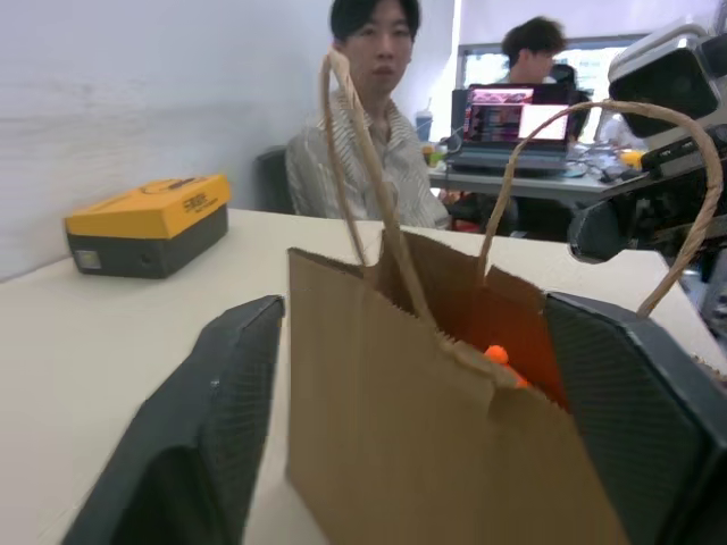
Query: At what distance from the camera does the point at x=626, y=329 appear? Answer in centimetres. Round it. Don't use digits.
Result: seven centimetres
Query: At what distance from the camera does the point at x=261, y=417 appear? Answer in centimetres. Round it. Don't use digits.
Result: eight centimetres
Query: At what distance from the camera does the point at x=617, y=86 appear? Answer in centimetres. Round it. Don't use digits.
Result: twenty-five centimetres
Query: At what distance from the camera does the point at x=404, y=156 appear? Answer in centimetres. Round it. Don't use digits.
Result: one hundred three centimetres
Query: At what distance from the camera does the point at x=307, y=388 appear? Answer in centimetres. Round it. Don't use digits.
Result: twenty-four centimetres
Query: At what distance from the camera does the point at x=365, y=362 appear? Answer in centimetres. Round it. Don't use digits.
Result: nineteen centimetres
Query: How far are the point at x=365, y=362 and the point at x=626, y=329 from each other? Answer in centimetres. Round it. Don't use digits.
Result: twelve centimetres
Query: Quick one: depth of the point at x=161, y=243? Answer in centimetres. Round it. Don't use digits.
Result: sixty centimetres
